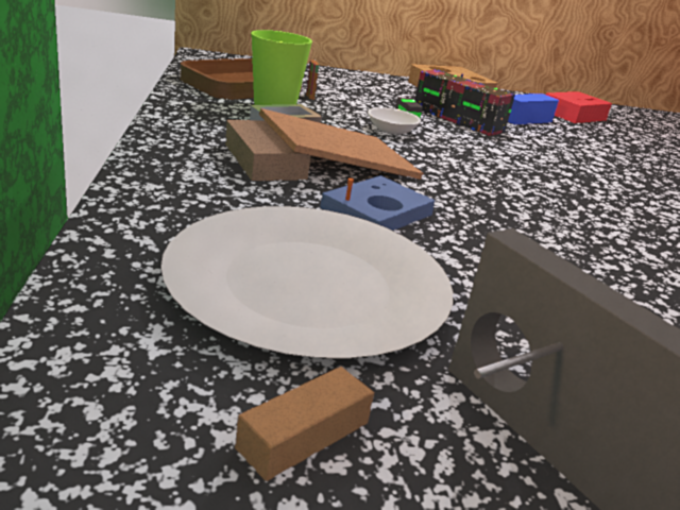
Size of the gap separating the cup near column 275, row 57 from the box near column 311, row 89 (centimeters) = 6
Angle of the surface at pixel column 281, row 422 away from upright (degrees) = 90
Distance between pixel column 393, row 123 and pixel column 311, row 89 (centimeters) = 19
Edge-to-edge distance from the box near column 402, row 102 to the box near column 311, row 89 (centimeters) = 13
